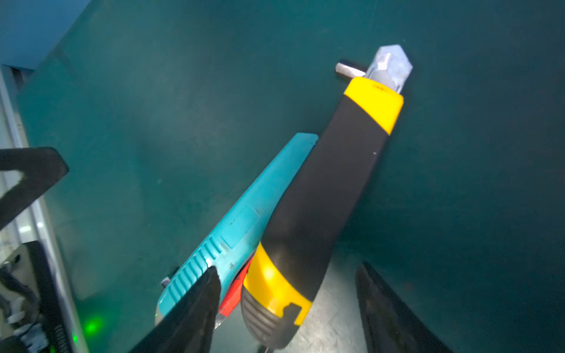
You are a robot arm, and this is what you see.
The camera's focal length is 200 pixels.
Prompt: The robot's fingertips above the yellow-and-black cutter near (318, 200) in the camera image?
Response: no

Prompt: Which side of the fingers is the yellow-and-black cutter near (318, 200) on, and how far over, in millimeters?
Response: 17 millimeters right

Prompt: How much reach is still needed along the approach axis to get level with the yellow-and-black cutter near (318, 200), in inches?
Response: about 0.5 inches

